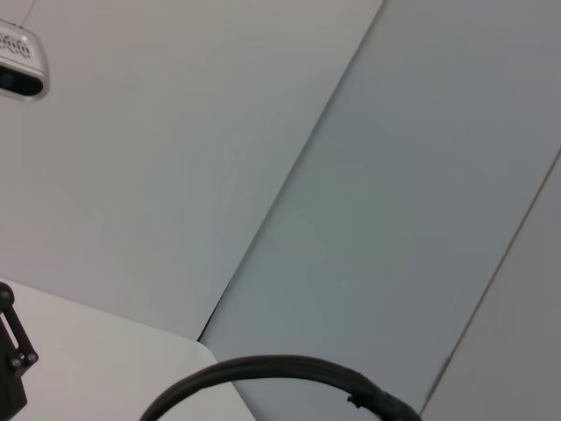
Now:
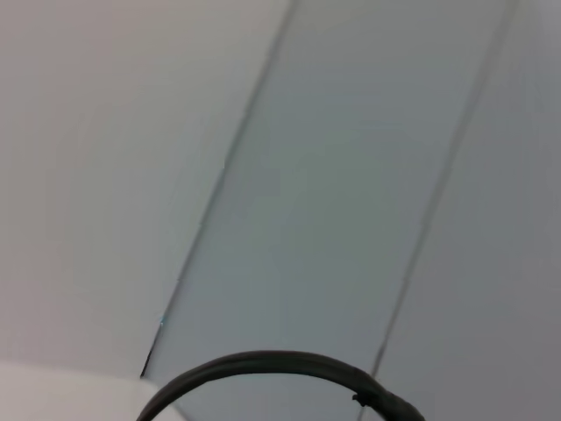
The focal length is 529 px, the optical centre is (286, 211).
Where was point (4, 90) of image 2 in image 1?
[109, 48]
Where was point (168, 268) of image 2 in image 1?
[237, 242]
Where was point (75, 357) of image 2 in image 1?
[139, 313]
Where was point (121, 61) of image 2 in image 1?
[221, 32]
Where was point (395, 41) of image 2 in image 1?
[508, 40]
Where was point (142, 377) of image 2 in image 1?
[199, 341]
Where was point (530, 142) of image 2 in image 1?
out of view
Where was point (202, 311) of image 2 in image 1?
[264, 290]
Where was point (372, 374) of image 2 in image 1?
[431, 384]
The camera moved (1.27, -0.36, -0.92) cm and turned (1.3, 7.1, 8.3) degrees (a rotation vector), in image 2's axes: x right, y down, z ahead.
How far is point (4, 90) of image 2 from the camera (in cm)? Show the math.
Same point in image 1: (109, 48)
Lens distortion: small
Without the rotation = (109, 48) rotated by (-1.3, -7.1, -8.3) degrees = (12, 86)
Disparity in x = 12 - 4 = 8 px, too small to triangulate
Depth by eye ≈ 62.7 cm
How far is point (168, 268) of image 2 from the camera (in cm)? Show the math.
Same point in image 1: (237, 242)
Lens distortion: small
Without the rotation = (237, 242) rotated by (-1.3, -7.1, -8.3) degrees = (176, 266)
Disparity in x = 176 - 168 = 8 px, too small to triangulate
Depth by eye ≈ 80.3 cm
